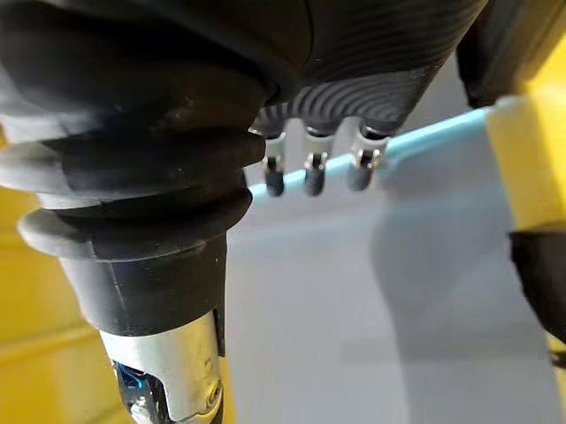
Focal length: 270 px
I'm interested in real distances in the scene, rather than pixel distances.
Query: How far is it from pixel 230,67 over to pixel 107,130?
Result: about 0.03m
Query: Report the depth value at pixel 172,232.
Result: about 0.06m
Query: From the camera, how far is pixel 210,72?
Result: about 0.05m
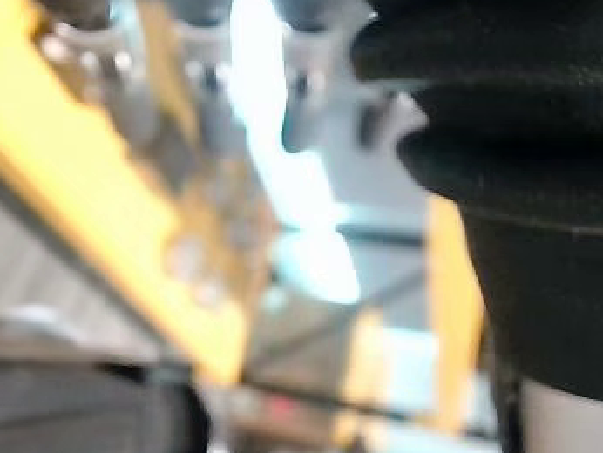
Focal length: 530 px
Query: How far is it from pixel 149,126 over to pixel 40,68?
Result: about 0.53m
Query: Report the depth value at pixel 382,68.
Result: about 0.07m
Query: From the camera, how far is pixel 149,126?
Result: about 0.15m
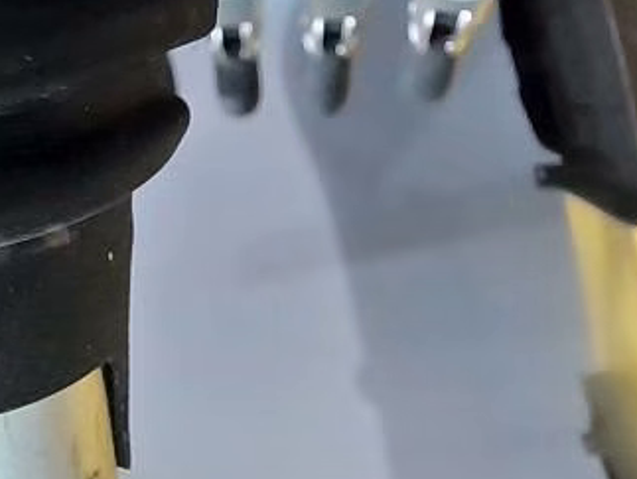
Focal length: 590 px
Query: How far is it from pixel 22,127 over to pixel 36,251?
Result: about 0.02m
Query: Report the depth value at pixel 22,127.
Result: about 0.06m
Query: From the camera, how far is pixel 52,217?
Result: about 0.06m
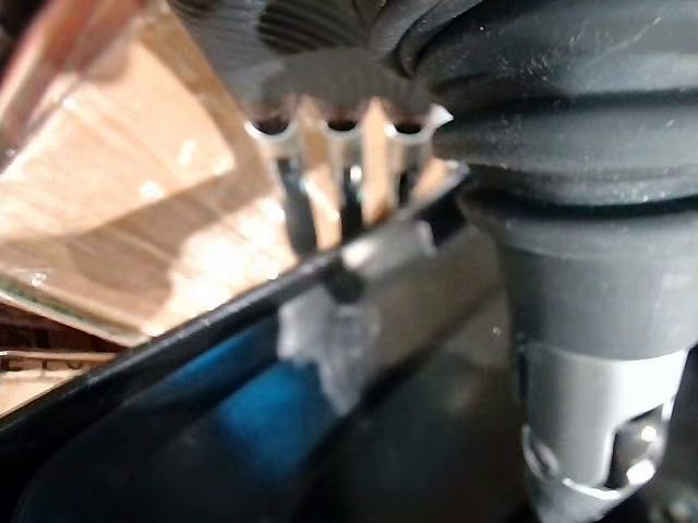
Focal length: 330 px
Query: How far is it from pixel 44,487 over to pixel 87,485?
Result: about 0.01m
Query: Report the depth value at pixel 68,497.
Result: about 0.08m
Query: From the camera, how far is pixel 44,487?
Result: about 0.08m
